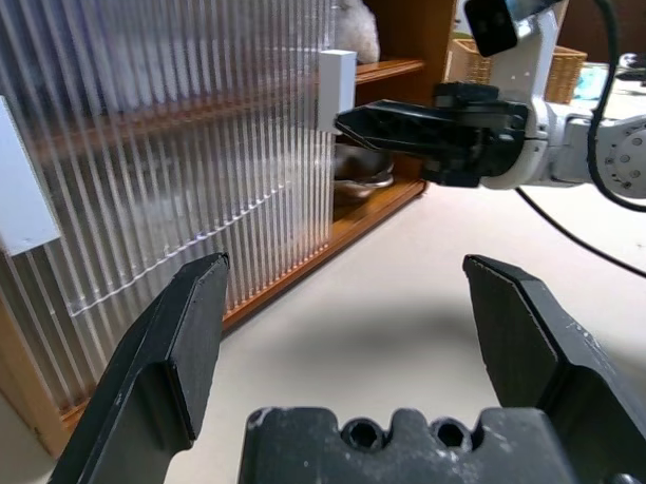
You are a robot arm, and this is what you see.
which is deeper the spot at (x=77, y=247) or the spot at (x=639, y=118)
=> Of the pair the spot at (x=77, y=247) and the spot at (x=639, y=118), the one farther out is the spot at (x=639, y=118).
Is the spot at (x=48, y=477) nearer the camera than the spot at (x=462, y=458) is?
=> no
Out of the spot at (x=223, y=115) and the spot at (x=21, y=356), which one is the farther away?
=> Between the spot at (x=223, y=115) and the spot at (x=21, y=356), the more distant from the lens is the spot at (x=223, y=115).
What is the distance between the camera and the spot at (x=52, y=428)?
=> The camera depth at the spot at (x=52, y=428) is 21.4cm.
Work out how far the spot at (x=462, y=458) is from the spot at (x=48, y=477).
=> Between the spot at (x=462, y=458) and the spot at (x=48, y=477), the distance is 24.1cm.
